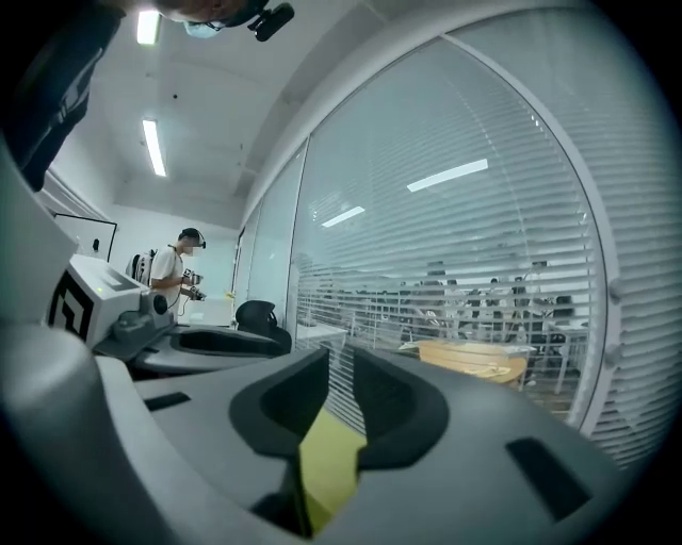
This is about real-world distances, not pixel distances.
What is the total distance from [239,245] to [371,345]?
3.789 meters

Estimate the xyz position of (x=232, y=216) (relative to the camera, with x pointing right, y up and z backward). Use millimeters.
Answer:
(-2563, 1271, -3272)

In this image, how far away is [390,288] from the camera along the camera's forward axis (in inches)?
16.34

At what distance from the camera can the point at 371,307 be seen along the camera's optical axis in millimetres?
456

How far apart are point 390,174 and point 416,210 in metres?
0.168

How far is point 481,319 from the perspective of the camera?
248 millimetres

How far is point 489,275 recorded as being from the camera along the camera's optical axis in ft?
0.806

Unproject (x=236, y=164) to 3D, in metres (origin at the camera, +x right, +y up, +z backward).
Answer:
(-1.958, 1.969, -2.351)

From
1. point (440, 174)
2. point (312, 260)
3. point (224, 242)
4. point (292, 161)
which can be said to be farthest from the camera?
point (224, 242)

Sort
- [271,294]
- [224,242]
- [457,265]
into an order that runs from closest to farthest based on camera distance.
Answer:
[457,265] < [271,294] < [224,242]

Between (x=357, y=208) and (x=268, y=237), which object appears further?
(x=268, y=237)

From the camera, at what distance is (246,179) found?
2800mm

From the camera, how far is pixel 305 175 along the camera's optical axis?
0.923 metres

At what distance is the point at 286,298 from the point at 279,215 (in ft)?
2.204

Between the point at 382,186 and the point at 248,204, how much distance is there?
10.099ft

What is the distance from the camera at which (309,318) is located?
0.693 m

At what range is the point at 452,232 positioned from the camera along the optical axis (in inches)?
12.16

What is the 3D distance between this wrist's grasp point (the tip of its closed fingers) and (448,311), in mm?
304

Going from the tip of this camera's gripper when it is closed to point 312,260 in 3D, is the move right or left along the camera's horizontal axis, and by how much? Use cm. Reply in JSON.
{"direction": "left", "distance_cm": 12.3}

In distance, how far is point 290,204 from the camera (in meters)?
1.019

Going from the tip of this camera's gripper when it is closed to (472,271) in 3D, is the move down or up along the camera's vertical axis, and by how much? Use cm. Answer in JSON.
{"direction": "up", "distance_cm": 5.0}

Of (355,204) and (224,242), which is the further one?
(224,242)

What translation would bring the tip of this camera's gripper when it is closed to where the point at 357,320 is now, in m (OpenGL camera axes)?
(0.056, -0.105, -0.384)

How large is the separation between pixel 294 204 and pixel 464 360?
3.523ft

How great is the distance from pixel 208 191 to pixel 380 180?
4.316m

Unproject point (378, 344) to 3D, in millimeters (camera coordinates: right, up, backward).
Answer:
(104, -207, -422)

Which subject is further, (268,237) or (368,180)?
(268,237)
